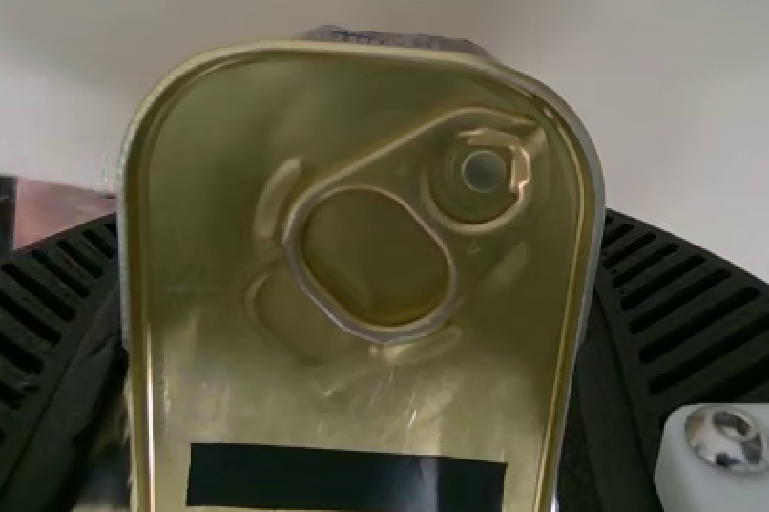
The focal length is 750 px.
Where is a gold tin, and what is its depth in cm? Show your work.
Location: (363, 226)
Edges: (130, 334), (581, 334)
Size in pixels = 581 − 130 = 451 px
Actual size ≈ 5.5 cm
Distance = focal length × actual size ÷ size in pixels = 750 × 5.5 ÷ 451 = 9.1 cm
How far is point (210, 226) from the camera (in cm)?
8.9
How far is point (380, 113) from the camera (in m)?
0.09
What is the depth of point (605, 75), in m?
0.17
